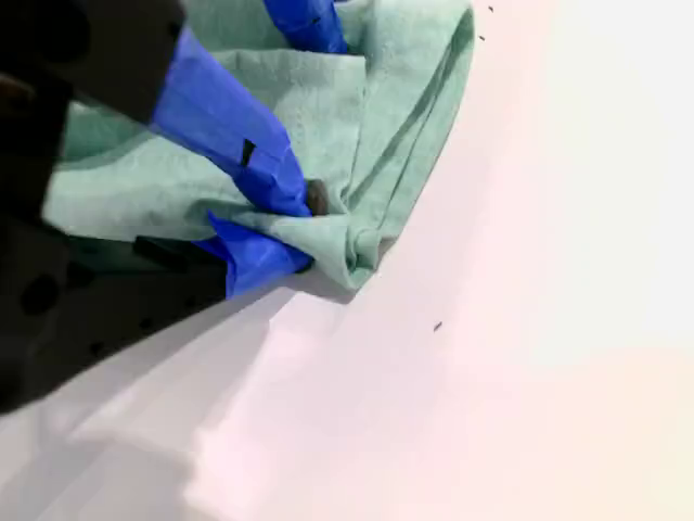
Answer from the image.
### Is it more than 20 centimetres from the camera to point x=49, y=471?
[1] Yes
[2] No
2

